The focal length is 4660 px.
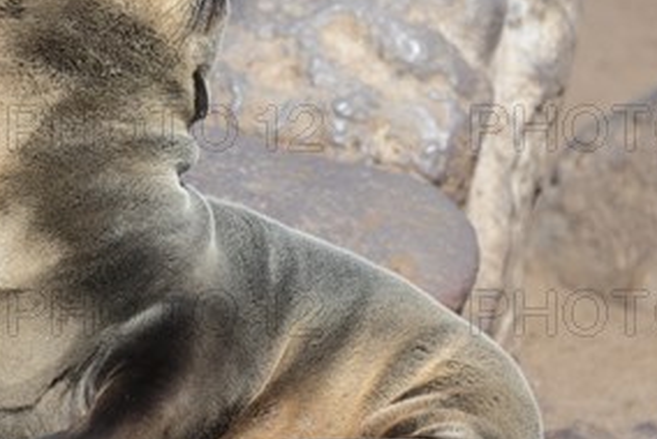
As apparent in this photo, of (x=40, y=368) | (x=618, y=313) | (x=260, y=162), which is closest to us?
(x=40, y=368)

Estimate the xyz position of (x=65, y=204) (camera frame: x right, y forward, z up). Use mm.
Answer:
(-501, 8882, 29)

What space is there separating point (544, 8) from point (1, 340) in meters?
7.18

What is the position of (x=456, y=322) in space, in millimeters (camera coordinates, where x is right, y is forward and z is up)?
(275, 10009, -221)

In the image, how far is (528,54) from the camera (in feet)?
51.4

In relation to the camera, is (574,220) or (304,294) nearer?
(304,294)

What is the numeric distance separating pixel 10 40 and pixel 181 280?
0.58m

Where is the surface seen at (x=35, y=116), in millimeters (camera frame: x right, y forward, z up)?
(-562, 8943, 198)

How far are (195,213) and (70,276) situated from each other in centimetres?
49

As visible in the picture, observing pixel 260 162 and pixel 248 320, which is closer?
pixel 248 320

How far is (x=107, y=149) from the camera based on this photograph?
29.7 feet

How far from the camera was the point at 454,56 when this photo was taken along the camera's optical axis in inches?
588

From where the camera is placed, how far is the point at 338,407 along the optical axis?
9497 mm

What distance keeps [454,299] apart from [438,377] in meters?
2.91

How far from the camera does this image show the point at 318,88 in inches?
578

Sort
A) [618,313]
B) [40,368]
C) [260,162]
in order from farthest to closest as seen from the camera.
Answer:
[618,313] > [260,162] > [40,368]

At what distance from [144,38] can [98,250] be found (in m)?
0.53

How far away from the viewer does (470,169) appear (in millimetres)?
14918

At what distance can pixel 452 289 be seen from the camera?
1257 centimetres

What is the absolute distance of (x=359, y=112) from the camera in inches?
574

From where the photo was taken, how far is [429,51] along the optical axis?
14850 millimetres

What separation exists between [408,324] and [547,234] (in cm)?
754
